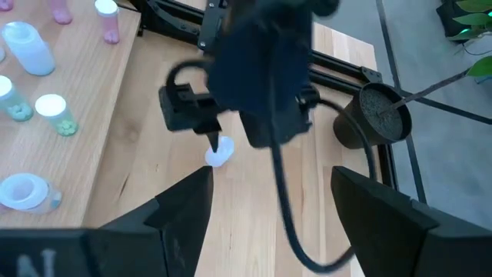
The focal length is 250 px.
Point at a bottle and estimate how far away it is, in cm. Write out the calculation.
Position in the image: (29, 49)
Endpoints: (16, 57), (41, 38)
Apparent span = sqrt((41 - 16)**2 + (57 - 38)**2) = 31 px
Actual span ~ 3.7 cm
Depth = focal length * actual span / apparent span = 250 * 3.7 / 31 = 29.8 cm
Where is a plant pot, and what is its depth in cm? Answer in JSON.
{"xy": [387, 128], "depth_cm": 45.8}
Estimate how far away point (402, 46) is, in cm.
248.9
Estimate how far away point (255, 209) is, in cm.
40.5
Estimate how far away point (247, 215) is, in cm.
39.7
